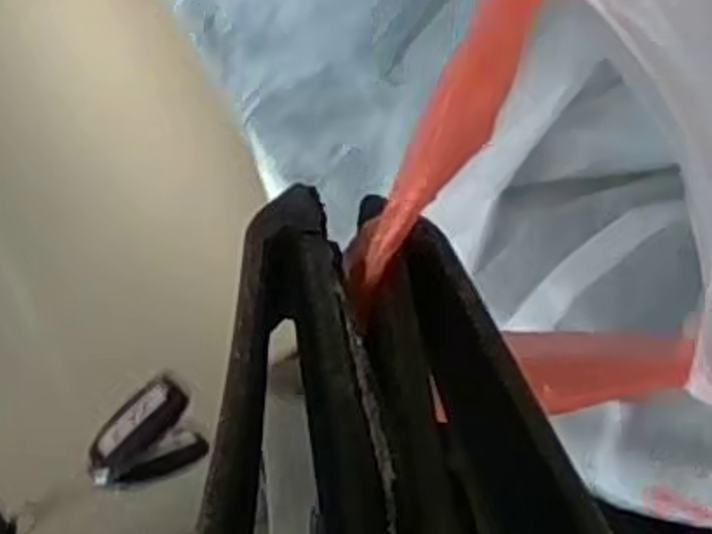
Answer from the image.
Tell me the distance between the spot at pixel (385, 49) and the spot at pixel (61, 115).
A. 90 inches B. 26 inches C. 48 inches
B
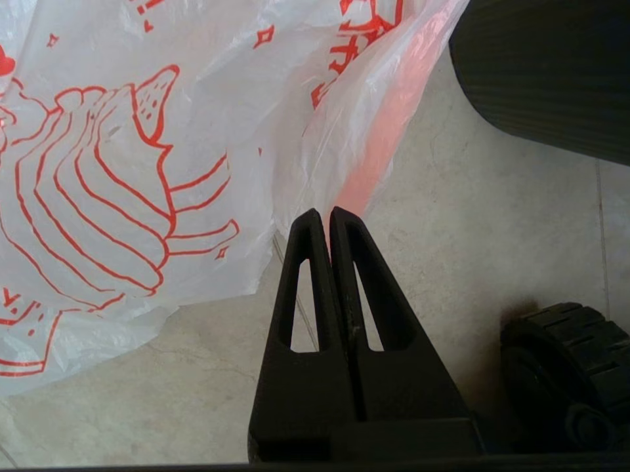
Tell me the distance between the spot at pixel (177, 427) and the spot at pixel (58, 358).
A. 6 inches B. 4 inches C. 12 inches D. 2 inches
A
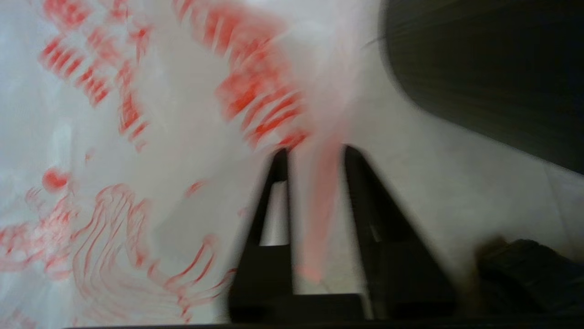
Tell me the distance between the spot at pixel (73, 71) and the spot at pixel (66, 301).
A. 4 inches B. 14 inches C. 24 inches D. 8 inches
D
